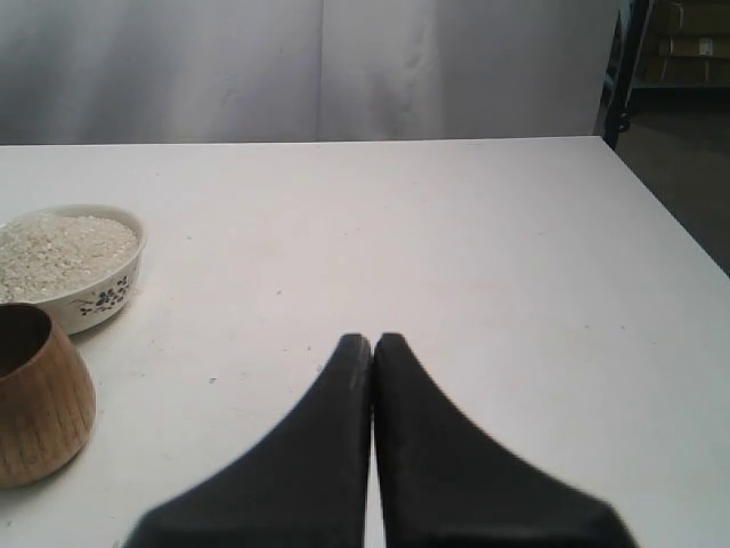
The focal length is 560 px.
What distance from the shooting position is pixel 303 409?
0.090m

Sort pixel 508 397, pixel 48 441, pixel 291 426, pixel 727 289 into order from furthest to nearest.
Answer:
pixel 727 289 > pixel 508 397 > pixel 48 441 > pixel 291 426

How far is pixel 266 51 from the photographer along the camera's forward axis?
78.6cm

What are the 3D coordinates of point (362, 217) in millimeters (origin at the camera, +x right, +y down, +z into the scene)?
(-2, -32, 530)

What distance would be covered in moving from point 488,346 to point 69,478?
261mm

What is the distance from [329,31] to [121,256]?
50.1 cm

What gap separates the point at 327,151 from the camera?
2.159 feet

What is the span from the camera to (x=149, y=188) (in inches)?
22.77

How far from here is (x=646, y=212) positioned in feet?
1.751

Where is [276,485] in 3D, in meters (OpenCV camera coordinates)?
(-0.010, 0.027, 0.065)

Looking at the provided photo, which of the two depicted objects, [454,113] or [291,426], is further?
[454,113]

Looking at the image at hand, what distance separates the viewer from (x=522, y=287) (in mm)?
439

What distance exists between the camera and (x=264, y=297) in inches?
16.92

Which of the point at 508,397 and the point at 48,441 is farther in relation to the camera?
the point at 508,397

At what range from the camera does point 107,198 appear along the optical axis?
0.563 metres

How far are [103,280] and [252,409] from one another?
0.422 feet

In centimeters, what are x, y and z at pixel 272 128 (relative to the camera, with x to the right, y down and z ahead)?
(-13.7, -18.3, 83.9)

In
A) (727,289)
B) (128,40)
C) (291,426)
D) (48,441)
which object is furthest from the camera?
(128,40)

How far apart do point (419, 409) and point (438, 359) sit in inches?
11.51

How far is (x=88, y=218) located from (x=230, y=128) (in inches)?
17.23

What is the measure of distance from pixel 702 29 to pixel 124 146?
2658mm

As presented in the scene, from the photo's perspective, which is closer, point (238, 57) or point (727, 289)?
point (727, 289)

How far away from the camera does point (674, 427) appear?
32.8cm
